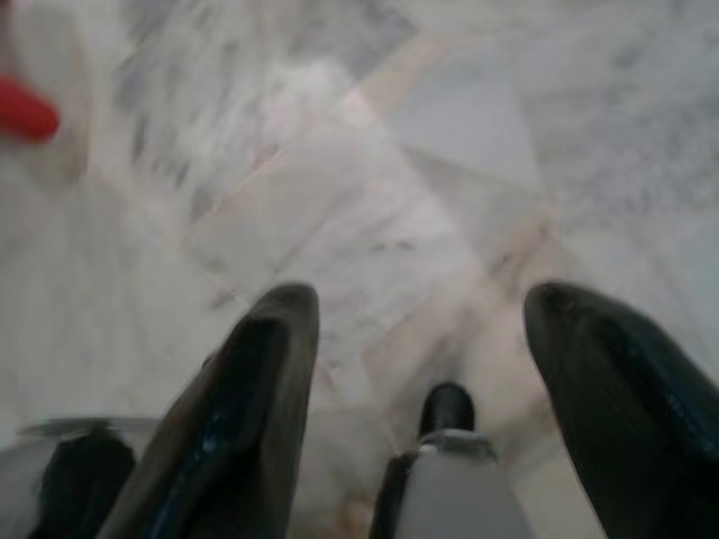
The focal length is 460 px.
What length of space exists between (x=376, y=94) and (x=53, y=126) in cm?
61.4

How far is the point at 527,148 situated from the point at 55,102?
0.869m

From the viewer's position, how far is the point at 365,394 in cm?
65.7

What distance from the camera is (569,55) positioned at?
0.715m

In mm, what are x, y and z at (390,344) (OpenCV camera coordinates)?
(45, 109, 655)

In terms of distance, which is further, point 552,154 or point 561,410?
point 552,154

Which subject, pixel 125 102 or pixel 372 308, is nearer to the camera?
pixel 372 308

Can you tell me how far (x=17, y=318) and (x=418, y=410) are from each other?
2.470 ft

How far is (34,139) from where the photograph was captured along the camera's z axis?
0.854 meters

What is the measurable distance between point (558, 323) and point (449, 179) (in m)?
0.613

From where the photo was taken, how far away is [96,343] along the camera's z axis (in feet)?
2.640

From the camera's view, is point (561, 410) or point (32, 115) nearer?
point (561, 410)

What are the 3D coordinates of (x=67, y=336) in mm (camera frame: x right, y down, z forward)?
(-522, 122, 819)

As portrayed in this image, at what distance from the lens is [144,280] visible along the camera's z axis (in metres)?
0.790

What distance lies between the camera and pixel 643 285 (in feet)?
1.982

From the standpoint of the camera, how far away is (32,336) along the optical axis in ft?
2.739

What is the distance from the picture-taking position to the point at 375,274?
2.207ft

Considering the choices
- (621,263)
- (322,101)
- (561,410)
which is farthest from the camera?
(322,101)

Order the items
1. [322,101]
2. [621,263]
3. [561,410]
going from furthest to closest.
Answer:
1. [322,101]
2. [621,263]
3. [561,410]

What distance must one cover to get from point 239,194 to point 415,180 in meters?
0.288

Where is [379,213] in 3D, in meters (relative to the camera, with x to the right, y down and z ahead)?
(0.031, -0.081, 0.687)

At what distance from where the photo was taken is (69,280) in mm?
830

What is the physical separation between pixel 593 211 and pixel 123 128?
80.7 cm
